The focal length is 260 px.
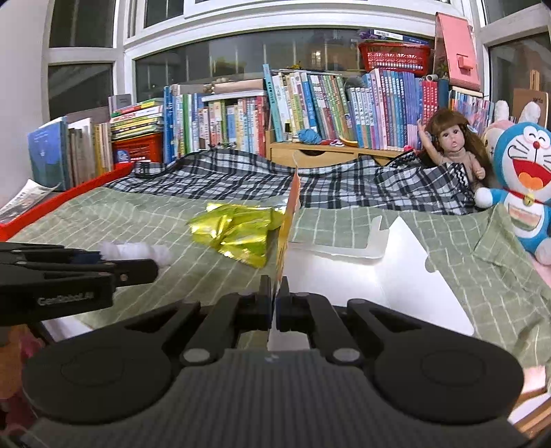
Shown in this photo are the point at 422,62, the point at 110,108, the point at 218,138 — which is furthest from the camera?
the point at 110,108

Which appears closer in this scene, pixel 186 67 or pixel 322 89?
pixel 322 89

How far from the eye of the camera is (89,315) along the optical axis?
228 millimetres

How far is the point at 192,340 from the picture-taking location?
61 millimetres

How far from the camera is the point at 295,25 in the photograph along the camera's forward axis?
2.259ft

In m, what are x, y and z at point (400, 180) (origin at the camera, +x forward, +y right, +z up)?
(0.579, 0.316, 0.098)

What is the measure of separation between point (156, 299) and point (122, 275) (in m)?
0.138

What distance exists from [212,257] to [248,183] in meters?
0.317

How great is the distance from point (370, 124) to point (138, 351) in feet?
2.299

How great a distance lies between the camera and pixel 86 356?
0.149ft

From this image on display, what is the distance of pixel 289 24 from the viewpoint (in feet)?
2.255

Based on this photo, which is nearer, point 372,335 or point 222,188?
point 372,335

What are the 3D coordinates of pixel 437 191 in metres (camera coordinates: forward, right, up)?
(0.497, 0.375, 0.064)

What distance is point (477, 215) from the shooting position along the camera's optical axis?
0.361 metres

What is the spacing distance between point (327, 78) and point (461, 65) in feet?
1.322

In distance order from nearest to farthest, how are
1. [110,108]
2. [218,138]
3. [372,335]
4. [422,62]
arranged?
[372,335]
[422,62]
[218,138]
[110,108]

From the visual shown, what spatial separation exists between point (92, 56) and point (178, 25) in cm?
39.6

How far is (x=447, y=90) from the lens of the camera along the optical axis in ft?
1.665

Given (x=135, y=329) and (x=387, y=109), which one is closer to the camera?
(x=135, y=329)

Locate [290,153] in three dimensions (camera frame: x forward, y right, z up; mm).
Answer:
(695, 48, 183)

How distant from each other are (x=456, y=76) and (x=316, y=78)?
1.341ft

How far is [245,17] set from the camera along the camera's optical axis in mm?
707

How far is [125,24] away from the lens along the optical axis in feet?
2.525
